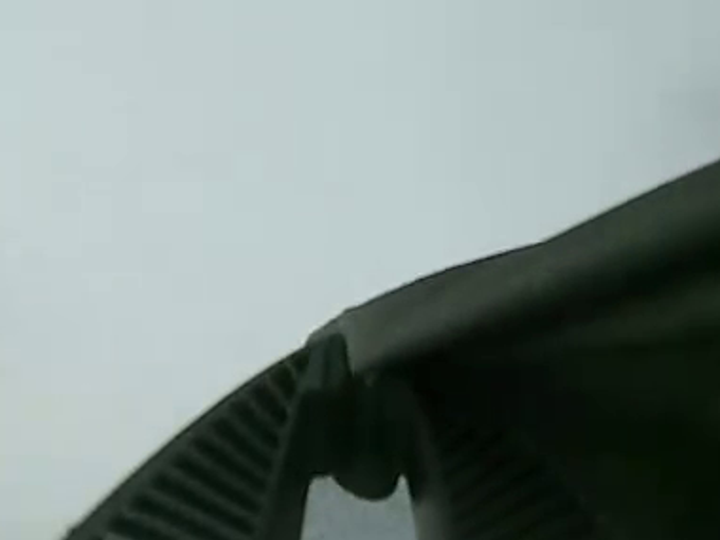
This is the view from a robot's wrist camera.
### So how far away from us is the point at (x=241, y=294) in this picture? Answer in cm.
45.2

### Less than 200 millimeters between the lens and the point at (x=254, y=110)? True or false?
false

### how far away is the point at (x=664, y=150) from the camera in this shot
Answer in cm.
38.5

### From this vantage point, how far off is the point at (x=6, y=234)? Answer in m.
0.409

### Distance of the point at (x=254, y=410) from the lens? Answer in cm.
11.6

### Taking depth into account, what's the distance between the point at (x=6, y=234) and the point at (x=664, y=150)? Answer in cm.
30.7

